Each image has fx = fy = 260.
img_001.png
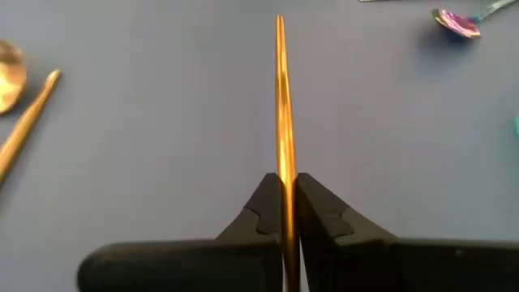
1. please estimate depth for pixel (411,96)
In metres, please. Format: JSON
{"result_m": 0.193}
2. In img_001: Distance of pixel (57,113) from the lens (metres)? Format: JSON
{"result_m": 0.177}
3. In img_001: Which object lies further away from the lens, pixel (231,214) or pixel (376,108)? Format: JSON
{"result": "pixel (376,108)"}
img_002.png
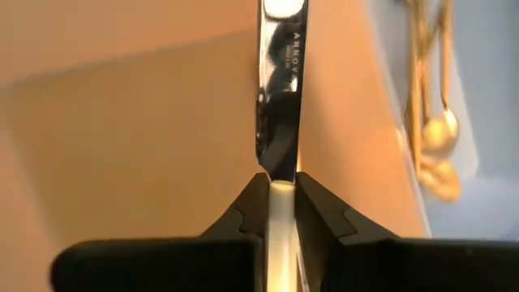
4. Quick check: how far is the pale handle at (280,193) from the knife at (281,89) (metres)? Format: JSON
{"result_m": 0.036}
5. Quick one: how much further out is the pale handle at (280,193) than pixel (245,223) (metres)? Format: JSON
{"result_m": 0.027}
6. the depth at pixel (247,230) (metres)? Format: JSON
{"result_m": 0.062}
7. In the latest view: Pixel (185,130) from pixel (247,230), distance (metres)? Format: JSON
{"result_m": 0.118}
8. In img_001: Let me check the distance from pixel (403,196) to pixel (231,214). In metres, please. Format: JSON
{"result_m": 0.105}
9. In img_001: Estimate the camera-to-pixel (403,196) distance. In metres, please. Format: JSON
{"result_m": 0.161}
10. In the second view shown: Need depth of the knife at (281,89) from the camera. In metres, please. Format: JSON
{"result_m": 0.090}
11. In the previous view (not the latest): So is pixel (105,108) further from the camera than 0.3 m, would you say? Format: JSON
{"result": false}
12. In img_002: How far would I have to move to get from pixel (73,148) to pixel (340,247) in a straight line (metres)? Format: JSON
{"result_m": 0.153}
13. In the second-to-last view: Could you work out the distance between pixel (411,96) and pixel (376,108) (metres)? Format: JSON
{"result_m": 0.030}
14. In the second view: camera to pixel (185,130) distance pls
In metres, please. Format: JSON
{"result_m": 0.168}
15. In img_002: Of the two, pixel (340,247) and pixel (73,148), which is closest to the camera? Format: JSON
{"result": "pixel (340,247)"}
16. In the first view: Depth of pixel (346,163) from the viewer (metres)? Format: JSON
{"result_m": 0.169}
